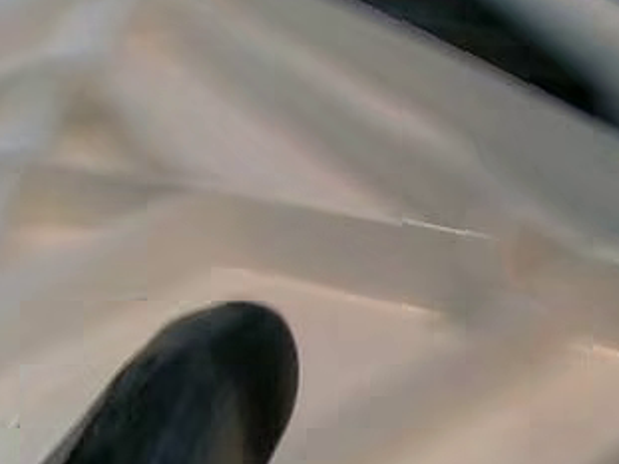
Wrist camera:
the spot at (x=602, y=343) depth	21cm.
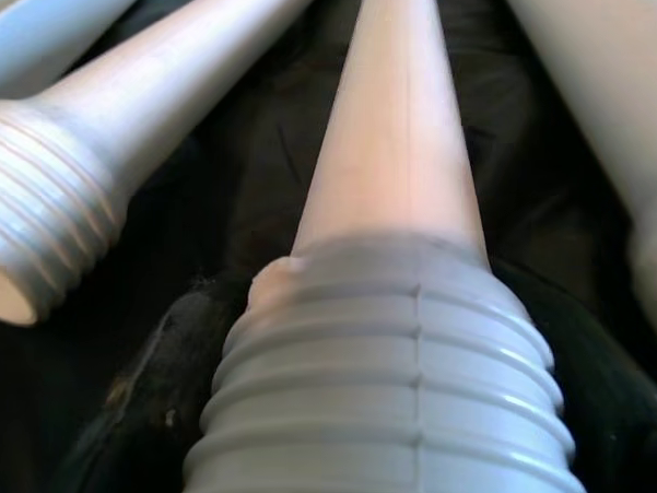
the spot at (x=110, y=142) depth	10cm.
